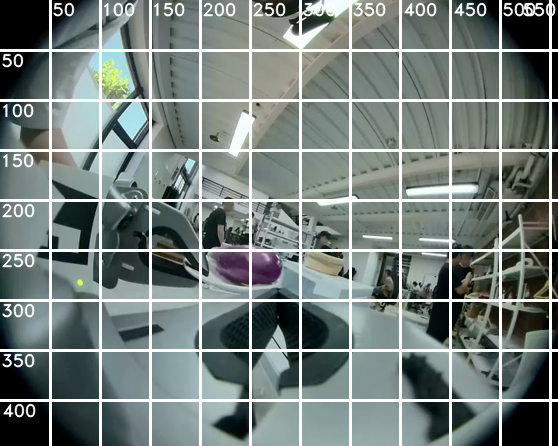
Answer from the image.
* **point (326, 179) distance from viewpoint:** 270cm.
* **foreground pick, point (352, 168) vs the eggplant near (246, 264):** The eggplant near (246, 264).
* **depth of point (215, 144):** 258cm.
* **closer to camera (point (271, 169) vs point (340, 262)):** Point (340, 262).
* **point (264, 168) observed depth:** 294cm.
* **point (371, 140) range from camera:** 141cm.
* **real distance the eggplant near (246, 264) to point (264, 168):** 312cm.
